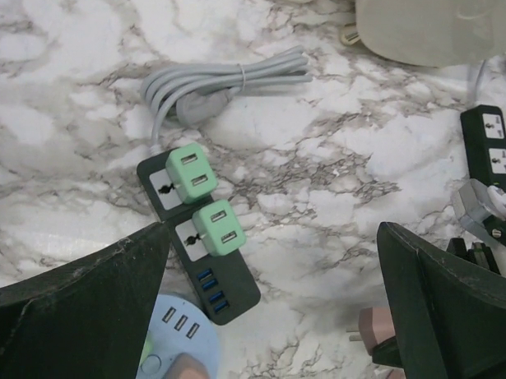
Taking error as where the robot ended minus where it should be, in image x increasing rightward: if it should be at the teal cube plug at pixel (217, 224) but ended at the black power strip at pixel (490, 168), is the error positive or negative?
A) negative B) positive
-> B)
Would a leftward swipe starting at the teal cube plug, as seen by the camera, head toward the black power strip?
A) no B) yes
-> A)
Would it be accurate to say the teal cube plug is farther from the camera than the black power strip?
A) no B) yes
-> A)
A time-of-flight sensor at the camera times light round trips. Which gives the longer round trip: the black power strip or the teal cube plug?
A) the teal cube plug B) the black power strip
-> B)
